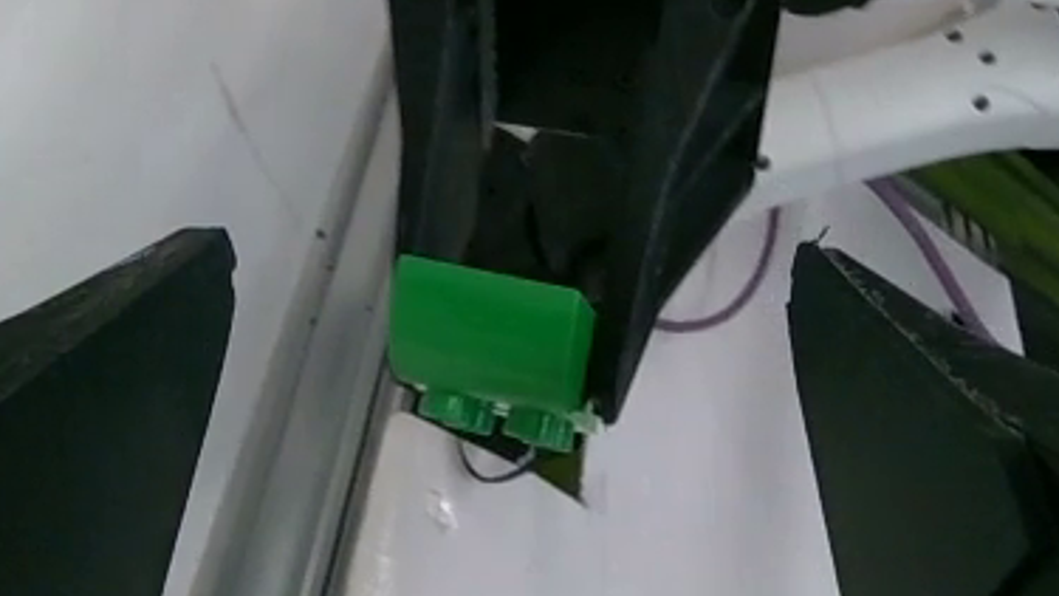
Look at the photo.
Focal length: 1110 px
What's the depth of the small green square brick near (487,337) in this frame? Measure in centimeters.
19.2 cm

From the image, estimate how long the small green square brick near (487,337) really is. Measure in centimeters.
3.4 cm

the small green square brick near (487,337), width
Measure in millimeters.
23 mm

